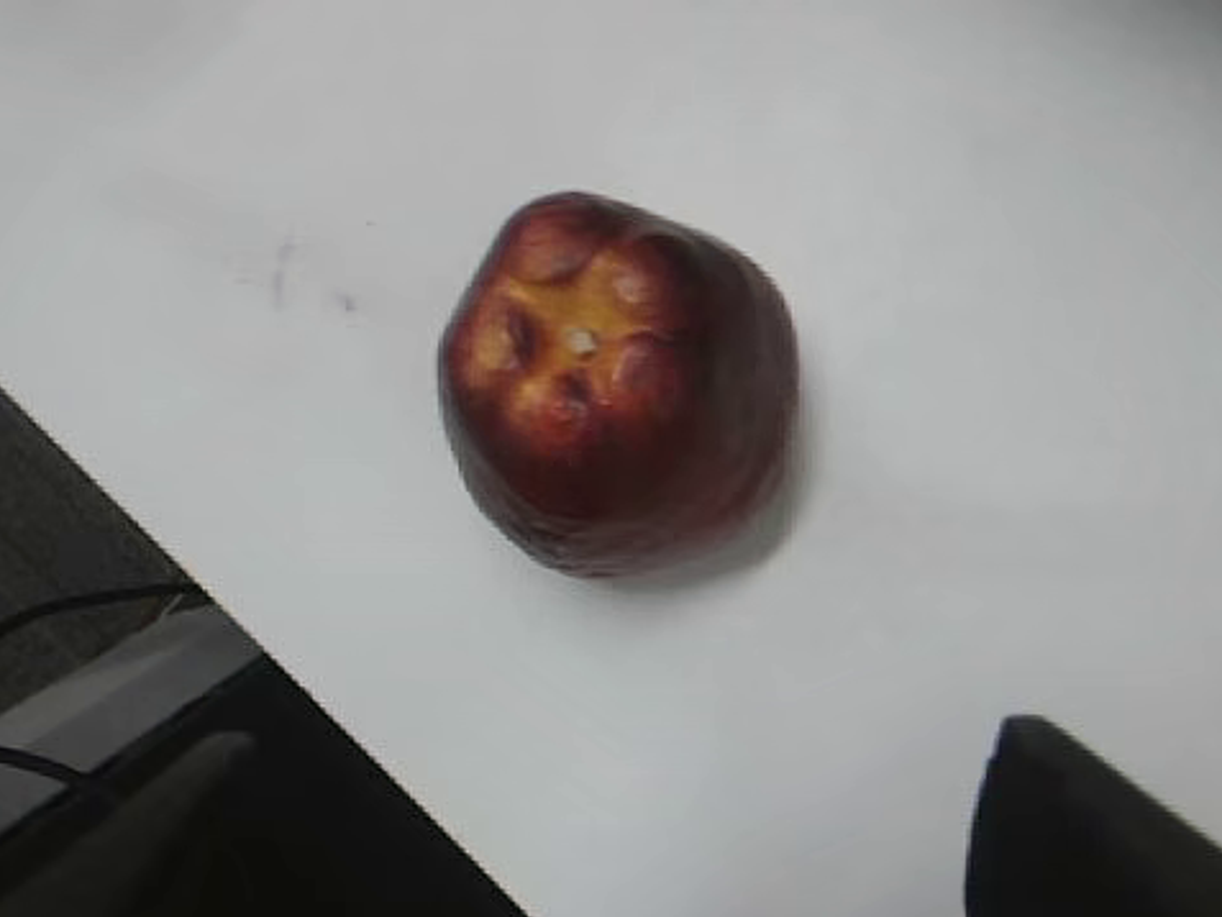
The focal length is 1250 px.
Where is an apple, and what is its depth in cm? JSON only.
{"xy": [618, 352], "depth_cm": 20.3}
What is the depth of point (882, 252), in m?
0.264
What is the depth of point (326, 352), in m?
0.291
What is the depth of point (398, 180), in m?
0.286
